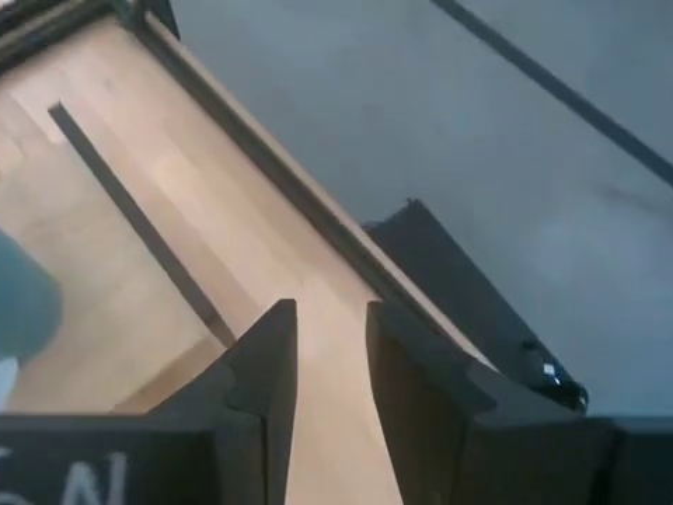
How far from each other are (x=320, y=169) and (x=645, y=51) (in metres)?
1.24

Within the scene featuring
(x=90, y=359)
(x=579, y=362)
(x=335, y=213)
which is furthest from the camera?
(x=579, y=362)

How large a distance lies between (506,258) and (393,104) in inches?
24.77

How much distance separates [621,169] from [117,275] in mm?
1635

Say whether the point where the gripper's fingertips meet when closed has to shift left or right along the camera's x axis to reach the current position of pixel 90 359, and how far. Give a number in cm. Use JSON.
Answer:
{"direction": "left", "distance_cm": 16.3}

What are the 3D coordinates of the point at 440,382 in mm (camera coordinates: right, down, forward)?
(15, 19, 69)

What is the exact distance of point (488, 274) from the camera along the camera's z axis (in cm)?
138.0

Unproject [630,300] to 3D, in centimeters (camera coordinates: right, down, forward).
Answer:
(83.4, 13.8, 137.5)

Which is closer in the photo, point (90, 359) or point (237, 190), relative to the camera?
point (90, 359)

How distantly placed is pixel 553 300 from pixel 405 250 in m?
0.75

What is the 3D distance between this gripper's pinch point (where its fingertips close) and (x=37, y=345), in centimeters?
26.0

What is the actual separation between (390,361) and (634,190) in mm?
1694

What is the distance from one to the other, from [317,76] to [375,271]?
129.4 cm

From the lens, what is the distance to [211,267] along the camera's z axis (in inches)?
18.23

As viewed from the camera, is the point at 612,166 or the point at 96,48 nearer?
the point at 96,48

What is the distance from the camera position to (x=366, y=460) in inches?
16.29

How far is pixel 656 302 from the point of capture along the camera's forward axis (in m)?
1.38

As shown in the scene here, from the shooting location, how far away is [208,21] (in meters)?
1.65

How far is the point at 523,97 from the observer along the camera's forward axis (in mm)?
1603

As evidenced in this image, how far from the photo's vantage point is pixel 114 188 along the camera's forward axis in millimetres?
300

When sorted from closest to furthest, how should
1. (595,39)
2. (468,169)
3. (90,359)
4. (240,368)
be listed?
(240,368), (90,359), (468,169), (595,39)

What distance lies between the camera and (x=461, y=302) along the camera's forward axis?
770mm

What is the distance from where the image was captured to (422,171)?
4.874ft

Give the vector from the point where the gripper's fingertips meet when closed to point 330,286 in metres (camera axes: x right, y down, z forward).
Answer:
(-0.008, 0.016, 0.357)

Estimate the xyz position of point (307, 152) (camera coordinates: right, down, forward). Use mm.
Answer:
(-97, -327, 1486)

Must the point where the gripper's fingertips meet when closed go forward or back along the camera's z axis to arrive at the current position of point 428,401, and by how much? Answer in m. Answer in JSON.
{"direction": "back", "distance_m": 0.037}
